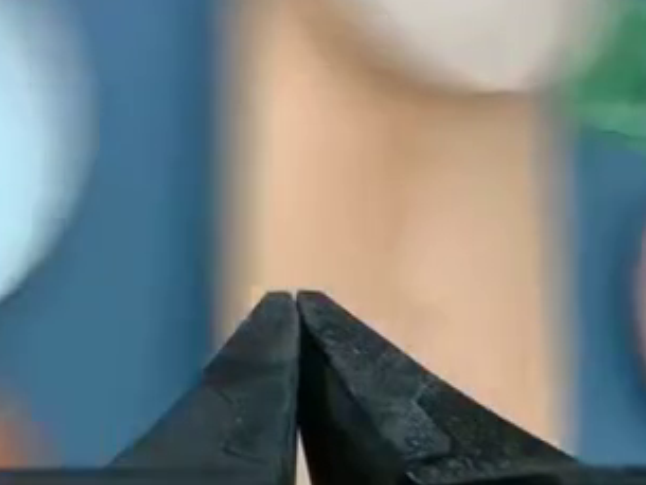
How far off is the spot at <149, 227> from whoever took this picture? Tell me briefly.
32.2 centimeters from the camera.
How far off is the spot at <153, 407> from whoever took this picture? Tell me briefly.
31.8 centimeters from the camera.
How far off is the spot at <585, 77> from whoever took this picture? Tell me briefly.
49.5 centimeters from the camera.
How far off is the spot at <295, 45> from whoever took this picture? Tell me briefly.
32.7 centimeters from the camera.
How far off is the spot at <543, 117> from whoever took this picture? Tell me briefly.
41.1 centimeters from the camera.
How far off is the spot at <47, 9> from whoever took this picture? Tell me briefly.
30.5 centimeters from the camera.
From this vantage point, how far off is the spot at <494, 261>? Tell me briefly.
Close to 38.0 centimeters.
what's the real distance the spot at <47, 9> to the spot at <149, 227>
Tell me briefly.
11.4 centimeters or so.
